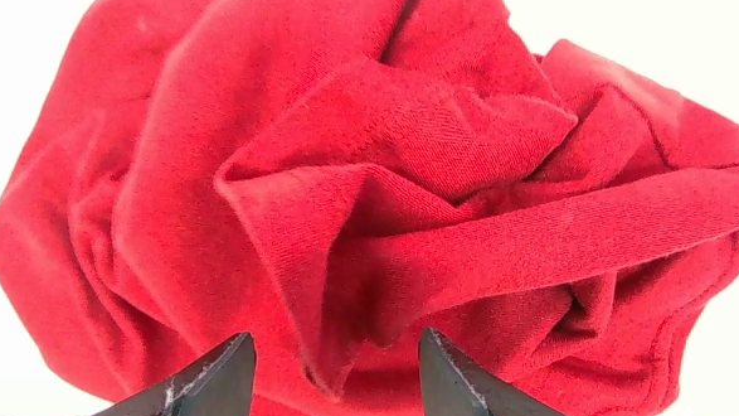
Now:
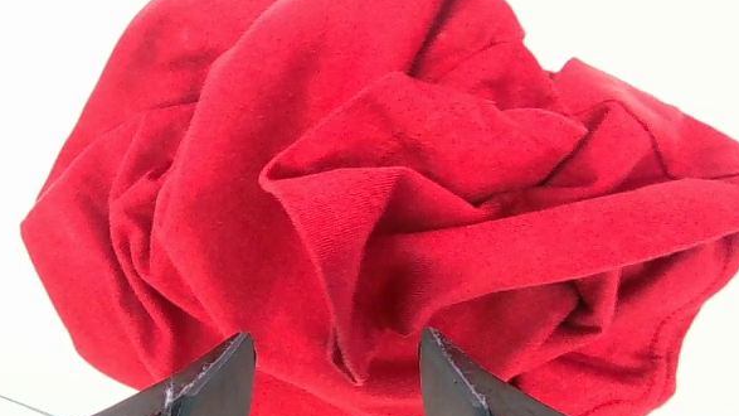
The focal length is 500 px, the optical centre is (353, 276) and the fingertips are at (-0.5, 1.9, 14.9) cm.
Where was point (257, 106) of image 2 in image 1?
[214, 101]
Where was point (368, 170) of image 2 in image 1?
[331, 169]
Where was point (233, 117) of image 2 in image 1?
[189, 114]
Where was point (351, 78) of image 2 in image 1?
[317, 67]
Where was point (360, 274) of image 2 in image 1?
[327, 283]
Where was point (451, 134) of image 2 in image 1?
[426, 126]
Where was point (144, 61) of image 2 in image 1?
[100, 53]
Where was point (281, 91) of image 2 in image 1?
[240, 83]
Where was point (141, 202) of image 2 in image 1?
[103, 206]
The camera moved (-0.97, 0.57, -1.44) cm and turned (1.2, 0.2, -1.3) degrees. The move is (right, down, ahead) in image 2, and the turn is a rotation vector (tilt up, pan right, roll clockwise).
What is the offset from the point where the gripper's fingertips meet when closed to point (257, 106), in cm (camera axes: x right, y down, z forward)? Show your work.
In image 1: (214, 101)
Lens distortion: small
Without the rotation = (214, 101) rotated by (-1.2, -0.2, 1.3) degrees = (217, 109)
Disparity in x = 217 - 257 = -40 px
Pixels from centre = 217 - 353 = -136 px
Depth = (focal length * move right - pixels from centre * move ahead) / disparity = (500 * (-0.97) - (-136) * (-1.44)) / (-40) = (-485 - 195.84) / (-40) = -680.84 / (-40) = 17.0 cm
Right of the camera = (x - centre x) * depth / focal length = (257 - 353) * 17.0 / 500 = -3.3 cm
Down from the camera = (y - centre y) * depth / focal length = (106 - 276) * 17.0 / 500 = -5.8 cm
Offset = (right, down, depth) - fingertips = (-3.3, -5.8, 17.0) - (-0.5, 1.9, 14.9) = (-2.8, -7.7, 2.1) cm
If I closed now, would that point be between the fingertips? no
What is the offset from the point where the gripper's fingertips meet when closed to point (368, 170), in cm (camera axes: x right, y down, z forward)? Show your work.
In image 1: (331, 169)
Lens distortion: small
Without the rotation = (331, 169) rotated by (-1.2, -0.2, 1.3) degrees = (332, 179)
Disparity in x = 332 - 368 = -36 px
Pixels from centre = 332 - 353 = -21 px
Depth = (focal length * move right - pixels from centre * move ahead) / disparity = (500 * (-0.97) - (-21) * (-1.44)) / (-36) = (-485 - 30.24) / (-36) = -515.24 / (-36) = 14.3 cm
Right of the camera = (x - centre x) * depth / focal length = (368 - 353) * 14.3 / 500 = 0.4 cm
Down from the camera = (y - centre y) * depth / focal length = (170 - 276) * 14.3 / 500 = -3.0 cm
Offset = (right, down, depth) - fingertips = (0.4, -3.0, 14.3) - (-0.5, 1.9, 14.9) = (0.9, -4.9, -0.6) cm
If I closed now, would that point be between the fingertips? no
